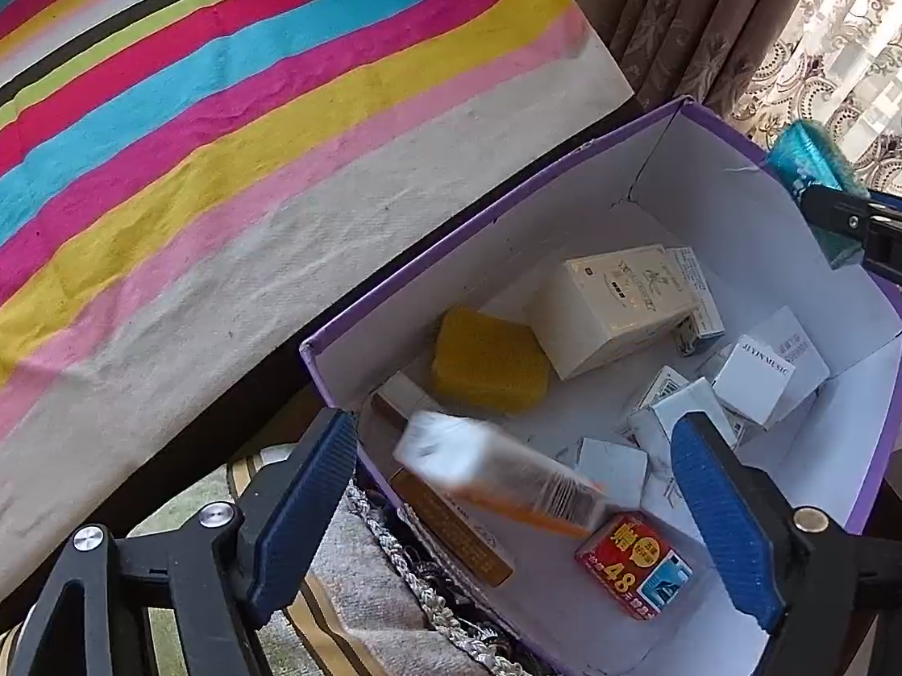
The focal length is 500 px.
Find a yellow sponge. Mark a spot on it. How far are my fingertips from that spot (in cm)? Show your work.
Where the fingertips would meet: pixel (510, 412), depth ≈ 13.1 cm
Yellow sponge: pixel (492, 360), depth ≈ 28.0 cm
Forward = object depth - fingertip depth = 28.0 - 13.1 = 14.9 cm
Right of the fingertips ≈ -1.1 cm
Down from the fingertips ≈ 1.0 cm
Straight-line distance = sqrt(forward^2 + right^2 + down^2) = sqrt(14.9^2 + (-1.1)^2 + 1.0^2) = 15.0 cm
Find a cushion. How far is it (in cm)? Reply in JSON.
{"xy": [399, 650], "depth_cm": 10.7}
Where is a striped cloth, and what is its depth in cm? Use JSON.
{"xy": [198, 111], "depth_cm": 23.7}
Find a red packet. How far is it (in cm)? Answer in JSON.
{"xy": [633, 562], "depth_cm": 23.5}
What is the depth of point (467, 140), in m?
0.26
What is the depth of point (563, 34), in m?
0.33
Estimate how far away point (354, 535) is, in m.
0.14
